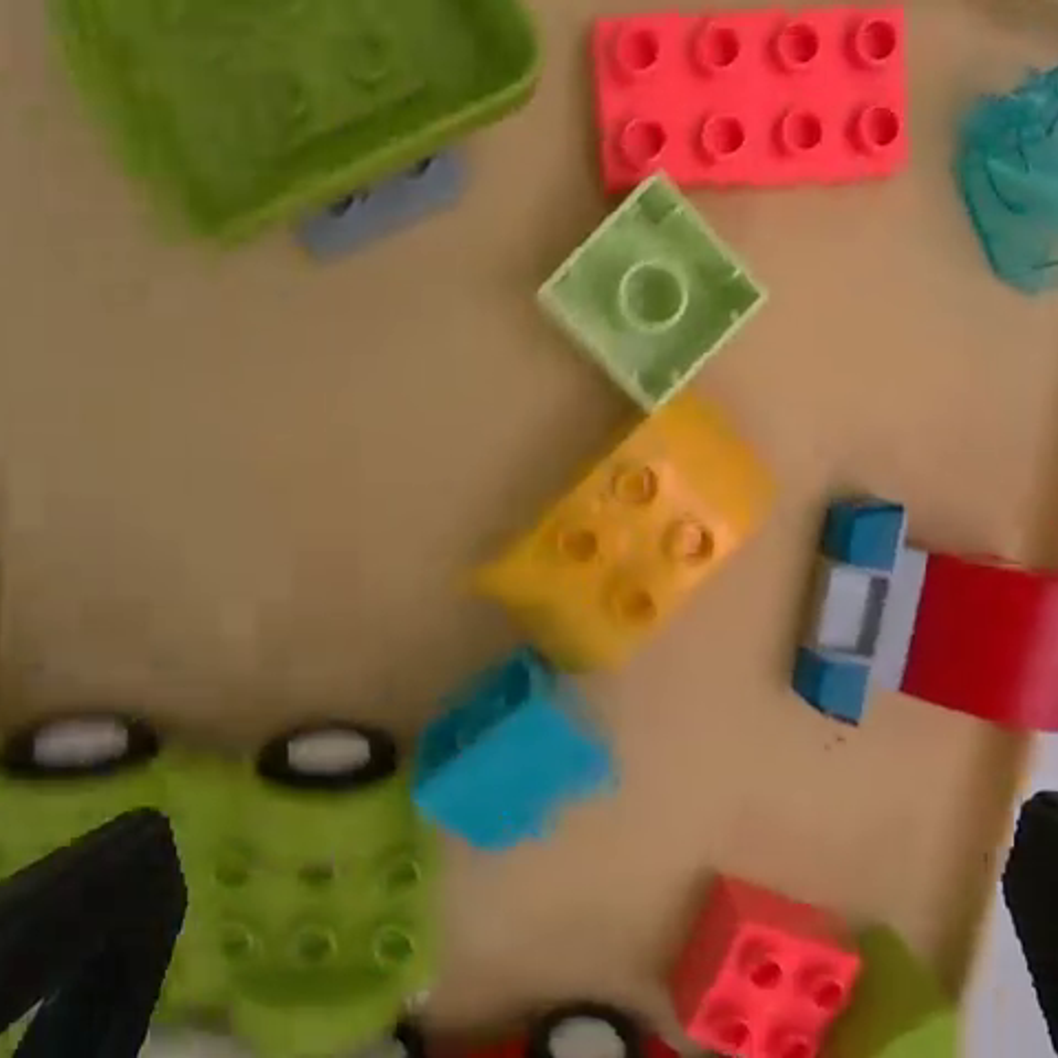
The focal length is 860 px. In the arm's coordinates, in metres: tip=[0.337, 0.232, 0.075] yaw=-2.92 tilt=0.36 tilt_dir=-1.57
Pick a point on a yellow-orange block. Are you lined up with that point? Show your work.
Yellow-orange block: pixel (629, 536)
Spot straight below the gripper: (561, 658)
Gap right in the image ≈ 0.013 m
Gap up in the image ≈ 0.027 m
Image right, in the arm's axes = (cos(yaw), sin(yaw)) = (cos(-2.92), sin(-2.92)) = (-0.976, -0.220)
Image up, in the arm's axes = (-sin(yaw), cos(yaw)) = (0.220, -0.976)
Move = gap right × image right + gap up × image up = 0.013 × (-0.976, -0.220) + 0.027 × (0.220, -0.976) = (-0.007, -0.029) m
Target = tip + move = (0.337, 0.232) + (-0.007, -0.029) = (0.330, 0.203) m
Length of the move = √((-0.007)² + (-0.029)²) = 0.030 m
Lined up (within 0.02 m)? 0.030 ≥ 0.02, so no
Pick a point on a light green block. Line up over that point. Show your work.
Light green block: pixel (655, 292)
Spot straight below the gripper: (561, 658)
Gap right in the image ≈ 0.019 m
Gap up in the image ≈ 0.074 m
Image right, in the arm's axes = (cos(yaw), sin(yaw)) = (cos(-2.92), sin(-2.92)) = (-0.976, -0.220)
Image up, in the arm's axes = (-sin(yaw), cos(yaw)) = (0.220, -0.976)
Move = gap right × image right + gap up × image up = 0.019 × (-0.976, -0.220) + 0.074 × (0.220, -0.976) = (-0.002, -0.076) m
Target = tip + move = (0.337, 0.232) + (-0.002, -0.076) = (0.335, 0.156) m
Length of the move = √((-0.002)² + (-0.076)²) = 0.076 m
Lined up before the move (within 0.02 m)? 0.076 ≥ 0.02, so no
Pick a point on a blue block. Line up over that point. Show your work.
Blue block: pixel (508, 757)
Spot straight below the gripper: (561, 658)
Gap right in the image ≈ -0.011 m
Gap up in the image ≈ -0.017 m
Image right, in the arm's axes = (cos(yaw), sin(yaw)) = (cos(-2.92), sin(-2.92)) = (-0.976, -0.220)
Image up, in the arm's axes = (-sin(yaw), cos(yaw)) = (0.220, -0.976)
Move = gap right × image right + gap up × image up = -0.011 × (-0.976, -0.220) + (-0.017) × (0.220, -0.976) = (0.007, 0.019) m
Target = tip + move = (0.337, 0.232) + (0.007, 0.019) = (0.344, 0.251) m
Length of the move = √(0.007² + 0.019²) = 0.02025 m
Lined up before the move (within 0.02 m)? 0.02025 ≥ 0.02, so no
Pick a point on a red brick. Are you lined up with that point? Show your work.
Red brick: pixel (752, 93)
Spot straight below the gripper: (561, 658)
Gap right in the image ≈ 0.039 m
Gap up in the image ≈ 0.114 m
Image right, in the arm's axes = (cos(yaw), sin(yaw)) = (cos(-2.92), sin(-2.92)) = (-0.976, -0.220)
Image up, in the arm's axes = (-sin(yaw), cos(yaw)) = (0.220, -0.976)
Move = gap right × image right + gap up × image up = 0.039 × (-0.976, -0.220) + 0.114 × (0.220, -0.976) = (-0.013, -0.120) m
Target = tip + move = (0.337, 0.232) + (-0.013, -0.120) = (0.324, 0.112) m
Length of the move = √((-0.013)² + (-0.120)²) = 0.121 m
Lined up (within 0.02 m)? 0.121 ≥ 0.02, so no
